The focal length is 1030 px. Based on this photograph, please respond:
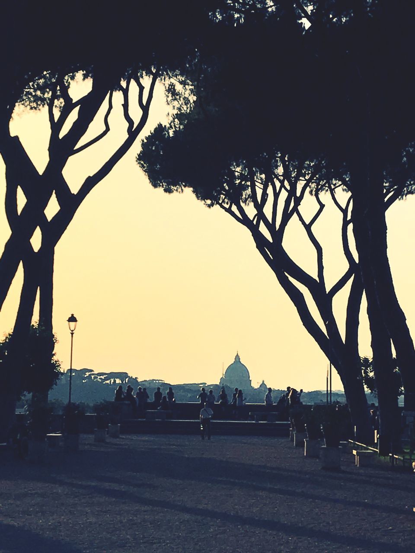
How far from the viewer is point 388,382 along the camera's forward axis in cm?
2167

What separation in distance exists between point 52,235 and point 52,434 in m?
5.51

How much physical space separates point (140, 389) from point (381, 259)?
24.8 metres

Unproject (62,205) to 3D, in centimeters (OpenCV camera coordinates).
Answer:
(-322, -158, 2294)

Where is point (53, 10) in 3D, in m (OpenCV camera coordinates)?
(-2.92, -5.07, 19.58)

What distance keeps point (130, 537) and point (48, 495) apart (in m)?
4.20

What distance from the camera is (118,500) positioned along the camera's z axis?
1274 cm

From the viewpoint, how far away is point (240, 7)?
22.3m

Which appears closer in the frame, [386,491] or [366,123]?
[386,491]

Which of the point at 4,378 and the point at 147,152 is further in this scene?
the point at 147,152

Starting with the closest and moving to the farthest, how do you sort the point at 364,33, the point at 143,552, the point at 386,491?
the point at 143,552, the point at 386,491, the point at 364,33

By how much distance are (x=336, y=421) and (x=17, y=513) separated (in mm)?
8865

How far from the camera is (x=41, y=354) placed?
2545 centimetres

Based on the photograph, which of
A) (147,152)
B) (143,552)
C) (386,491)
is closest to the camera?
(143,552)

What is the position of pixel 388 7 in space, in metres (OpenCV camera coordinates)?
(3.21, -4.78, 18.23)

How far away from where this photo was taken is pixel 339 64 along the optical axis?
20969 mm

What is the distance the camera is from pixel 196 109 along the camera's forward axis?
27.2 m

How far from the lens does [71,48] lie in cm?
2050

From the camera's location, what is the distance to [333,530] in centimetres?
995

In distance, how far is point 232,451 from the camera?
25109mm

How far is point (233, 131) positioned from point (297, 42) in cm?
413

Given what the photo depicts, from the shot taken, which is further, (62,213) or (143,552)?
(62,213)

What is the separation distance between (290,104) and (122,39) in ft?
12.6
